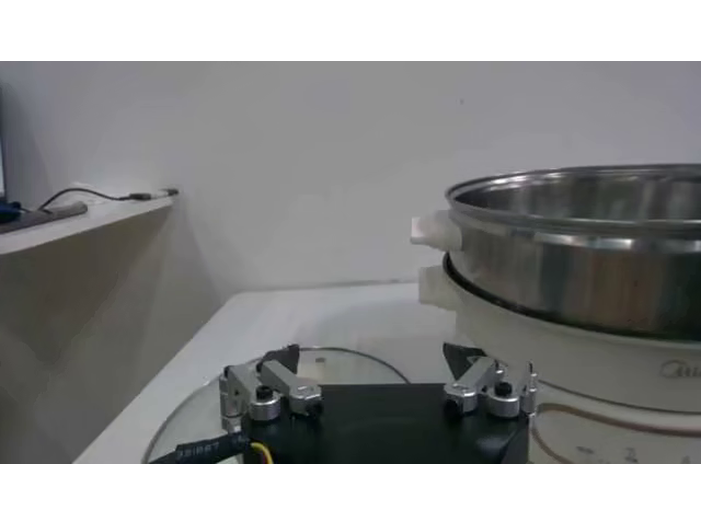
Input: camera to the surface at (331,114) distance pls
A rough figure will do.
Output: 623 mm
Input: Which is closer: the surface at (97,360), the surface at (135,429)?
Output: the surface at (135,429)
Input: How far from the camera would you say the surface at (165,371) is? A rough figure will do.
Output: 494 mm
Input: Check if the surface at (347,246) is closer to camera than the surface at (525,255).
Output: no
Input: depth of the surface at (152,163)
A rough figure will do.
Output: 676 mm
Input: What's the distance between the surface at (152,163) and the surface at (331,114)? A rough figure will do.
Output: 352 mm
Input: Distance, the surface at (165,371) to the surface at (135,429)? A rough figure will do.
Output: 109 mm
